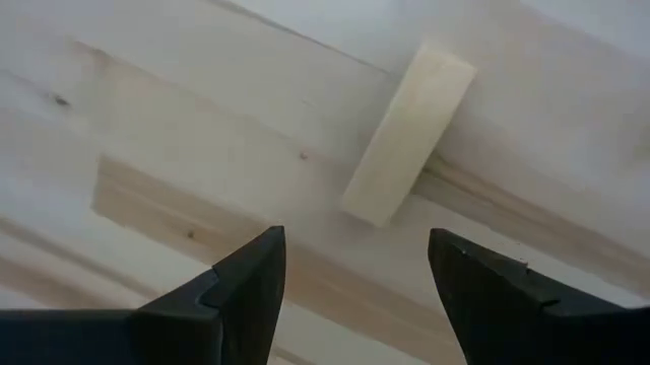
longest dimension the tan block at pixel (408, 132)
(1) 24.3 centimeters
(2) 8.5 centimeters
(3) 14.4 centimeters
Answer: 2
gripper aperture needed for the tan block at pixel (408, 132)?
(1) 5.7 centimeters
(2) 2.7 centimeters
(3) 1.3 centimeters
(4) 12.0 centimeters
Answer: 2
